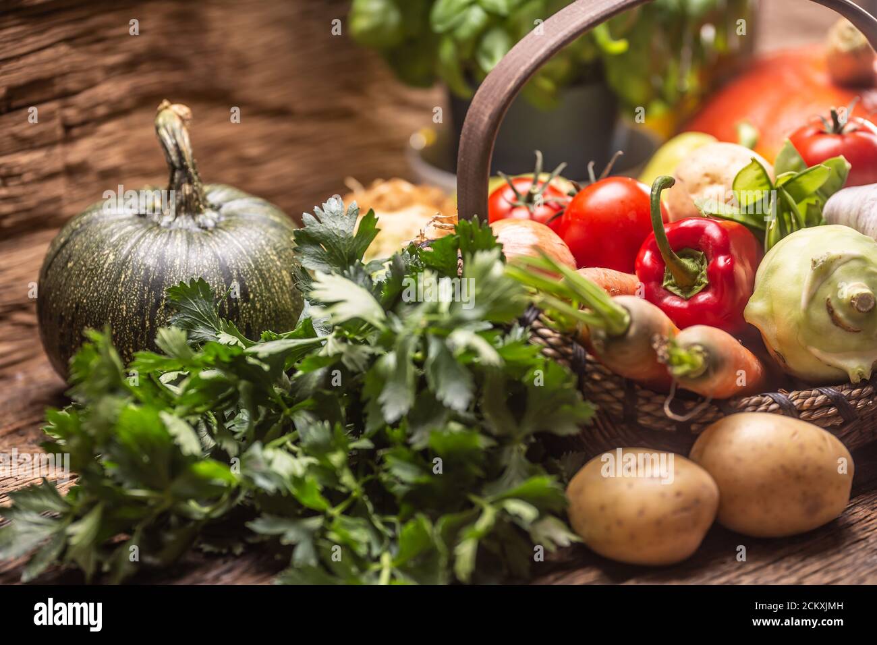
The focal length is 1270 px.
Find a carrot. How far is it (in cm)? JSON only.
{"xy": [602, 321], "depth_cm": 71.6}
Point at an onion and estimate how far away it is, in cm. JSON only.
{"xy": [531, 241], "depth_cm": 80.5}
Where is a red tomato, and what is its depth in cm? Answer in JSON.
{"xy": [608, 223], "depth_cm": 84.4}
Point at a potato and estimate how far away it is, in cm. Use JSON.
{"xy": [775, 474], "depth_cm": 72.0}
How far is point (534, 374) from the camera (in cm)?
71.7
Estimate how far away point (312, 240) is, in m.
0.78
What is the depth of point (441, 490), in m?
0.70
